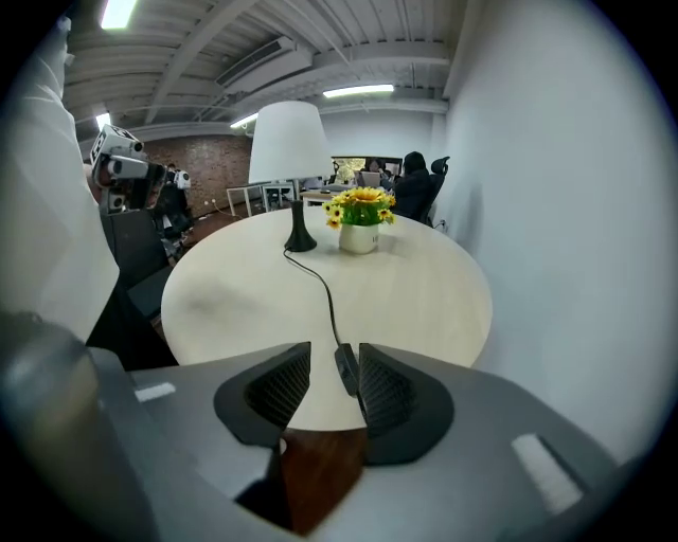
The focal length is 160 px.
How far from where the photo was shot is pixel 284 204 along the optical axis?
3.888 meters

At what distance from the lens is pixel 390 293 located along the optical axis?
284 mm

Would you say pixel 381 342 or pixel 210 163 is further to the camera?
pixel 210 163

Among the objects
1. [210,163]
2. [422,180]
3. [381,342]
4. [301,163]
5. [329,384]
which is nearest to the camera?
[329,384]

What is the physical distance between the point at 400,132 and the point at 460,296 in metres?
3.986

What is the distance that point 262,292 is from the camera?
0.900 feet

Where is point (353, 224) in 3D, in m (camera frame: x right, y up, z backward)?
(0.038, 0.100, -0.387)

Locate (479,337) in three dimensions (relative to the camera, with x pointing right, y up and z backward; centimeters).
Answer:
(22.1, -11.3, -18.8)

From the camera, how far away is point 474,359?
0.524ft

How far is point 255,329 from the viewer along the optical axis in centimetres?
20.7

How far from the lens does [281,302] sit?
0.846 feet

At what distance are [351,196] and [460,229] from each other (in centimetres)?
151.4

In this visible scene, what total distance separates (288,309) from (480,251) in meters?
1.226

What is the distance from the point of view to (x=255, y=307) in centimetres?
24.3

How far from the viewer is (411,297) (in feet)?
0.897

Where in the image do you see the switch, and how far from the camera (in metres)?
[346,371], 0.146 metres

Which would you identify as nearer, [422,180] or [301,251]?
[301,251]

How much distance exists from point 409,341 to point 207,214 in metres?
5.293
